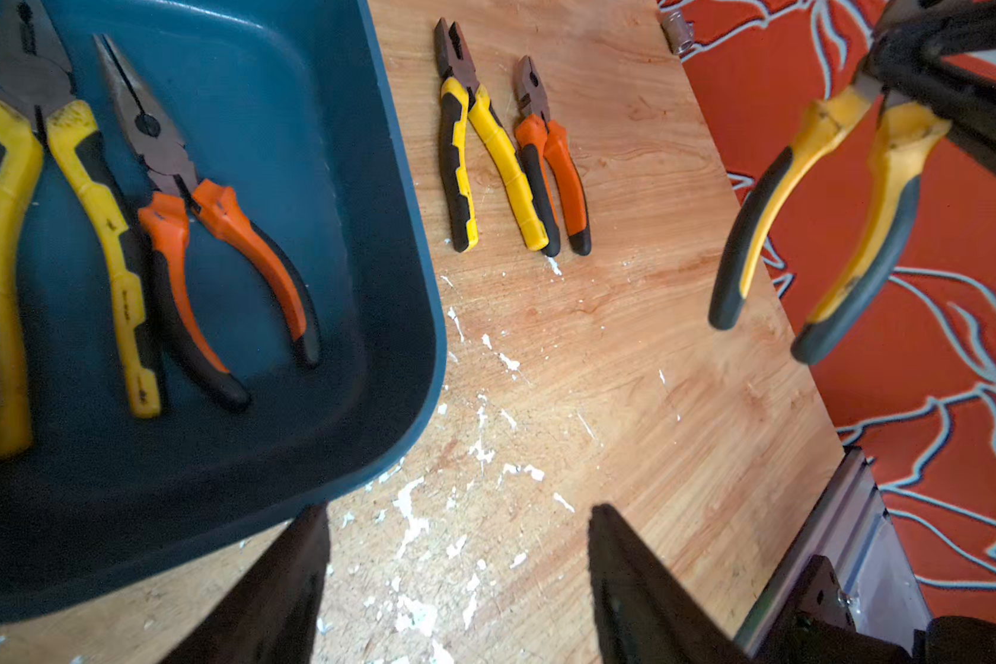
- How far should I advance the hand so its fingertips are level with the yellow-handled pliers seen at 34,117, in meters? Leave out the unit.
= 0.105
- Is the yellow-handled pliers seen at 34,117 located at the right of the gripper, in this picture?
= No
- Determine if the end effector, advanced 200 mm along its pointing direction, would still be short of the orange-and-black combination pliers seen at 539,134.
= Yes
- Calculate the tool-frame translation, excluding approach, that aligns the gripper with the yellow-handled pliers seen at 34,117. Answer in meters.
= left by 0.162, then up by 0.078
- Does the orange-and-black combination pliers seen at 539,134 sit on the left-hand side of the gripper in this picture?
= No
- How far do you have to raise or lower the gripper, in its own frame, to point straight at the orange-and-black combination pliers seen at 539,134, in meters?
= up by 0.055
